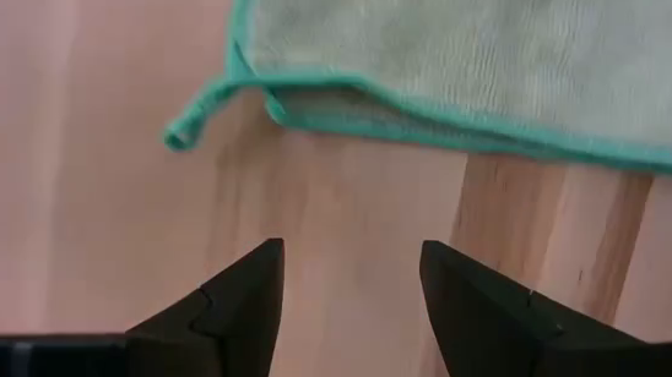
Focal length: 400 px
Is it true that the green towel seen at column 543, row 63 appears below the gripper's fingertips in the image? No.
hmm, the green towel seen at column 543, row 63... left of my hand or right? Right, as far as I can tell.
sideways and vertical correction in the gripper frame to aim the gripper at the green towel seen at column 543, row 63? It's 6.8 centimetres to the right and 5.0 centimetres up in the gripper's frame.
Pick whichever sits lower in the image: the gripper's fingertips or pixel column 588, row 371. In the image, pixel column 588, row 371 appears lower than the gripper's fingertips.
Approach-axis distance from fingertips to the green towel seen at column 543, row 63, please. 5.1 centimetres from the fingertips.
